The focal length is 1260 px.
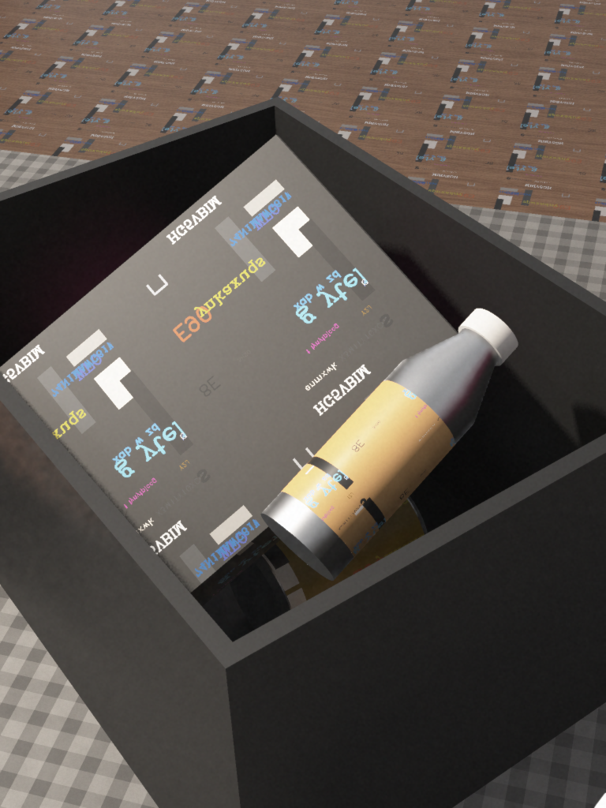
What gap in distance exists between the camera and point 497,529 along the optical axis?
1.872 ft

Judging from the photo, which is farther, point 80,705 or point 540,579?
point 80,705

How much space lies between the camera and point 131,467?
0.702 meters

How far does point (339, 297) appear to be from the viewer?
27.73 inches

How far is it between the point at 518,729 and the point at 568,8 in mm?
2786

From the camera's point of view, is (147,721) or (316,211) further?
(316,211)

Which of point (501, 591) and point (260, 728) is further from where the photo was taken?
point (501, 591)

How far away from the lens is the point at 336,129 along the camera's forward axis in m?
2.708

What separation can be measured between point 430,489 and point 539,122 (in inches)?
77.87

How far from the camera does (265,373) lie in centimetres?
70.2

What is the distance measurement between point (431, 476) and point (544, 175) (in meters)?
1.757

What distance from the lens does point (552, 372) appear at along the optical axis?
0.733 m

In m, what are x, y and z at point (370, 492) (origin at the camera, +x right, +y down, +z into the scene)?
(0.033, 0.044, 0.626)

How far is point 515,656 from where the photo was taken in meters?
0.648

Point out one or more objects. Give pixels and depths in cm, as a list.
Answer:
- box (224, 361): 70.6 cm

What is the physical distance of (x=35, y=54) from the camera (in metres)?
3.045

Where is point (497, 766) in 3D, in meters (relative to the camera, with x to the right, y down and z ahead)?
(0.109, 0.202, 0.706)

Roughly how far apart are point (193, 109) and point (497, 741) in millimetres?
2299
